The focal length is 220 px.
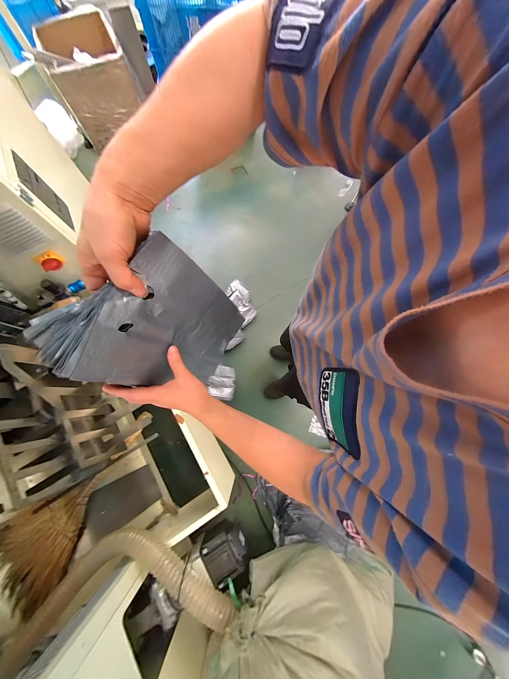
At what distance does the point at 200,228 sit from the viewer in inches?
61.30

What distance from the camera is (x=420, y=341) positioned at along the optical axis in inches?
7.06

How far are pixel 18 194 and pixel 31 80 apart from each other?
2021mm

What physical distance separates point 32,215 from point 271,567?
1.330m

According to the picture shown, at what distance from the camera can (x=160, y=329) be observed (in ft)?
1.017

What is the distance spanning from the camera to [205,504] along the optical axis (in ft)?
3.367

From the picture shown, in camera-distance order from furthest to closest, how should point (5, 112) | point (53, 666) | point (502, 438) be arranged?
point (5, 112) → point (53, 666) → point (502, 438)

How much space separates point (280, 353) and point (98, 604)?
1066 mm

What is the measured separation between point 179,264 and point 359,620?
3.930 ft

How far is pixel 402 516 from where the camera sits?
17.8 cm

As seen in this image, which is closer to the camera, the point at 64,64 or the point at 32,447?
the point at 32,447

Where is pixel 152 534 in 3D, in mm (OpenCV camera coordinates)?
(-332, 633, 708)

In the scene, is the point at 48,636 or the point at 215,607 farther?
the point at 48,636

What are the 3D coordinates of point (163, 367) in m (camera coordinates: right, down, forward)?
(-0.149, 0.046, 0.358)

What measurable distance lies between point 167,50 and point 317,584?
248.0 cm

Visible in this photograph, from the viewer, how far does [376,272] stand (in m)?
0.213

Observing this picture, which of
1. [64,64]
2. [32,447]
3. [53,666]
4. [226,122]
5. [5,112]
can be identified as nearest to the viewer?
[226,122]

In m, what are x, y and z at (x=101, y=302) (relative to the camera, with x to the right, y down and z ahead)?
(-0.161, -0.039, 0.230)

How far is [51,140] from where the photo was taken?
1.001 m

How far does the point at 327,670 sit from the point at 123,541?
64.1 cm

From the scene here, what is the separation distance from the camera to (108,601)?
21.84 inches

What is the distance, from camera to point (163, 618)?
62.5 centimetres
